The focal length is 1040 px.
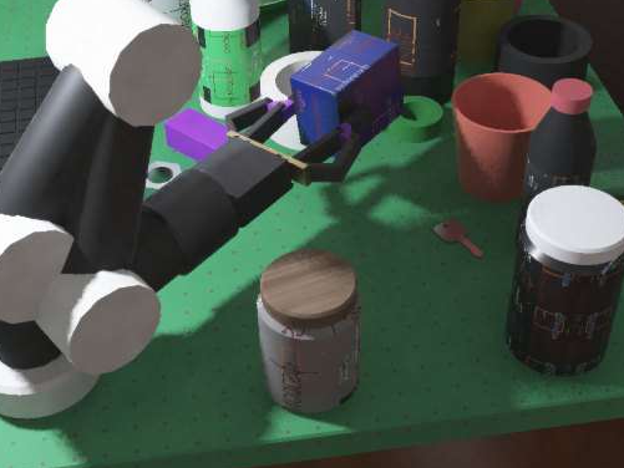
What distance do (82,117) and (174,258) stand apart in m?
0.130

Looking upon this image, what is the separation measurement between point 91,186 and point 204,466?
0.733 ft

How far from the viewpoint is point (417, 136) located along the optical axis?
101.2 centimetres

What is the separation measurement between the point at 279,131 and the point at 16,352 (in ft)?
1.199

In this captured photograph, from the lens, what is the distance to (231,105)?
1.041 m

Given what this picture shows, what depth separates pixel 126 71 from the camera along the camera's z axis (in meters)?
0.659

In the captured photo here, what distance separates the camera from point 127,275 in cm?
71.4

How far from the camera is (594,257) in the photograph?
709mm

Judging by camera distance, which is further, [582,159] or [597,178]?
[597,178]

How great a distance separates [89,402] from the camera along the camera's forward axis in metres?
0.784

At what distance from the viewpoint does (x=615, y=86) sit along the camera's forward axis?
5.181 feet

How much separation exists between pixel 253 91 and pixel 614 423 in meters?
0.911

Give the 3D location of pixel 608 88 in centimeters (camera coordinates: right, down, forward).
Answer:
(45.9, -22.5, 160.9)

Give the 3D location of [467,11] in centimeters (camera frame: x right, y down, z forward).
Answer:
(16.3, -23.3, 108.6)

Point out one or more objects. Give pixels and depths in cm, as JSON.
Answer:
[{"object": "cup", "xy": [491, 149], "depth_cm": 89.9}, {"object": "block", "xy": [194, 133], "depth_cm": 98.6}]

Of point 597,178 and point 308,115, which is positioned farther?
point 597,178

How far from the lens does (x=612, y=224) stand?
72.5cm
